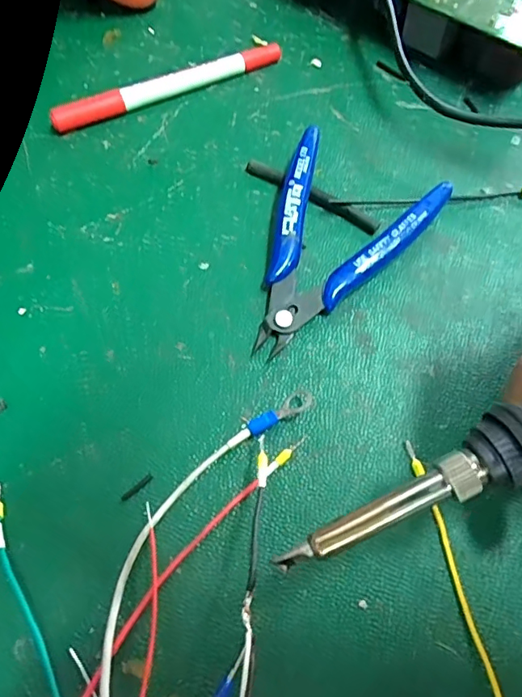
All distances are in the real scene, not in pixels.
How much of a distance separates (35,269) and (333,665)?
20.1 cm

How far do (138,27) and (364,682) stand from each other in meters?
0.367

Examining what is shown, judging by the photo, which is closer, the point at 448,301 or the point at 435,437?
the point at 435,437

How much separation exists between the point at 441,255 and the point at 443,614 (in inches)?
6.07

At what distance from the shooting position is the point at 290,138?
284mm

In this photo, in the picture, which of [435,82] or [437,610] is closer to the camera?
[437,610]

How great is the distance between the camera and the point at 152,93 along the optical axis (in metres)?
0.290

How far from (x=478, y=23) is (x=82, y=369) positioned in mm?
271

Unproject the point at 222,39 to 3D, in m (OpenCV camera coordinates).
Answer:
(-0.024, -0.193, 0.323)

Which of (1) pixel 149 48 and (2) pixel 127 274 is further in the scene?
(1) pixel 149 48

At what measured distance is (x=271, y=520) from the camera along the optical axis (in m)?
0.188

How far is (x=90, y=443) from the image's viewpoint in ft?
0.655

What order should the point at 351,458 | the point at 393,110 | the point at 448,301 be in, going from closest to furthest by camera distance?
the point at 351,458 → the point at 448,301 → the point at 393,110

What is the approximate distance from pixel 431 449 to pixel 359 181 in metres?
0.144

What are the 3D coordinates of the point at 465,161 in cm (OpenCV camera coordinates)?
(10.9, -10.0, 27.7)

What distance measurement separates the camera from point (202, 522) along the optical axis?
0.189 m

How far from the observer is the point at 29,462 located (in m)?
0.196

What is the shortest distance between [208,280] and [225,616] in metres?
0.137

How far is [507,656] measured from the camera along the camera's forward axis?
0.170m

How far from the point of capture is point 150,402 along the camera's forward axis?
8.21 inches

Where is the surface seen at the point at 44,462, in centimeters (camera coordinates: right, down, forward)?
(-8.2, 4.3, 19.6)

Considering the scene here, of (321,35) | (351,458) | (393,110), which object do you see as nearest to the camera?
(351,458)

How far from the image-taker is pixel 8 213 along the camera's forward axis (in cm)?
25.4
